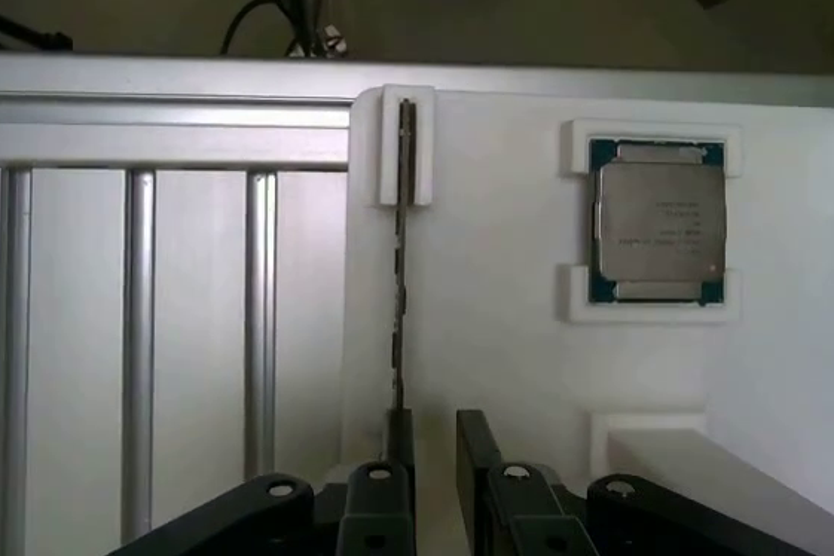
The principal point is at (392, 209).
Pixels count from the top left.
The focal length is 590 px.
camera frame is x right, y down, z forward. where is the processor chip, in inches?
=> 3.3, 0.1, 7.2
